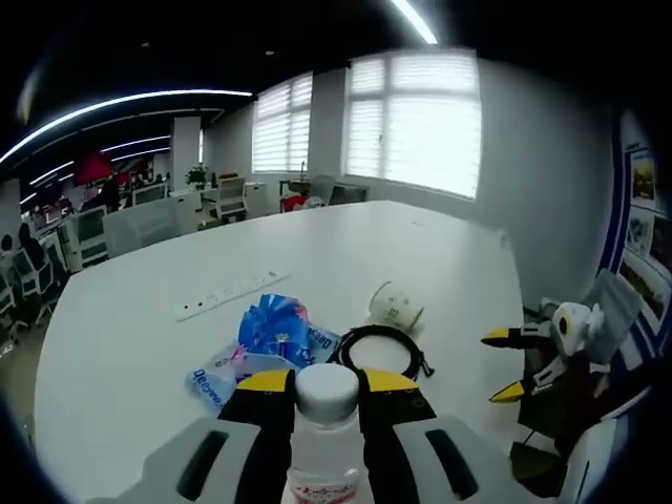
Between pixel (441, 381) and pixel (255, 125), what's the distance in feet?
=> 15ft
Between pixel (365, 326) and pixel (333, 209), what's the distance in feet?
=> 4ft
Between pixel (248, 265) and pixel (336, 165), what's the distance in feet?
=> 8ft
